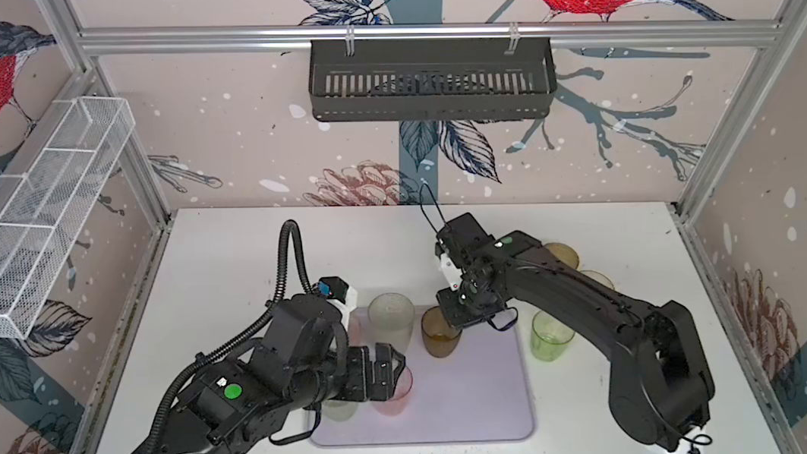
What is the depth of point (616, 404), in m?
0.579
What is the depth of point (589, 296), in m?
0.612
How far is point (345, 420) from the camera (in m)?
0.914
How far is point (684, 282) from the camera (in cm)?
110.9
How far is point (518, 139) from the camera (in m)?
1.142
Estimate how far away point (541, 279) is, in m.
0.650
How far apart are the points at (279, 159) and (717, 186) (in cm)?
93.0
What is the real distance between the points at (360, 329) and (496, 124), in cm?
50.5
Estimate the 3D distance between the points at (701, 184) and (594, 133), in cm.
27.4
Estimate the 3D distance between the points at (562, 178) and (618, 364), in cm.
73.9
